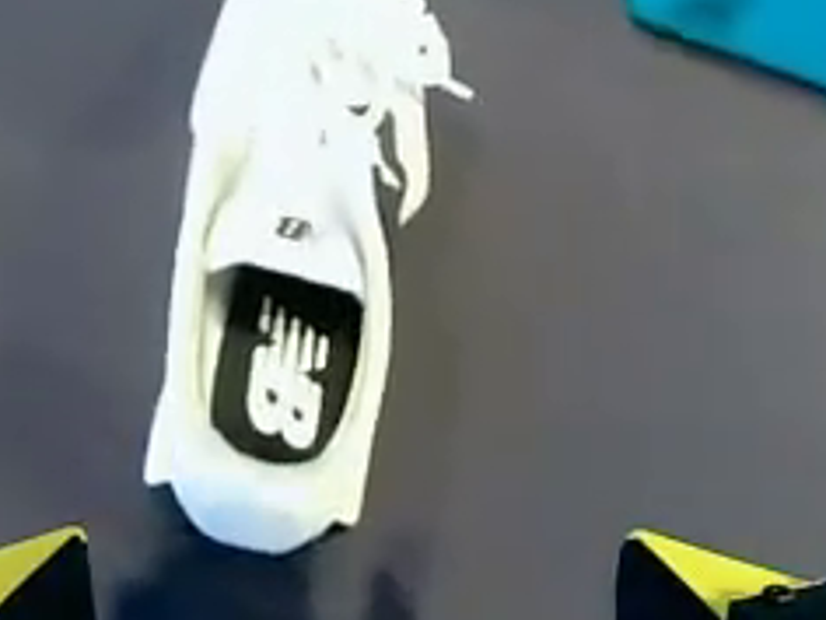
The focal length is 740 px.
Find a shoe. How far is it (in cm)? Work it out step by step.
Location: (292, 253)
Edge pixels: (183, 210), (390, 264)
Apparent span = sqrt((390 - 183)^2 + (264 - 210)^2) = 214 px
True span ≈ 7.4 cm
Distance = focal length * true span / apparent span = 740 * 7.4 / 214 = 25.6 cm
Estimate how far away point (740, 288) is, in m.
0.373
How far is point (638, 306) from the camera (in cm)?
36.0
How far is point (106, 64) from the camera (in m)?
0.357
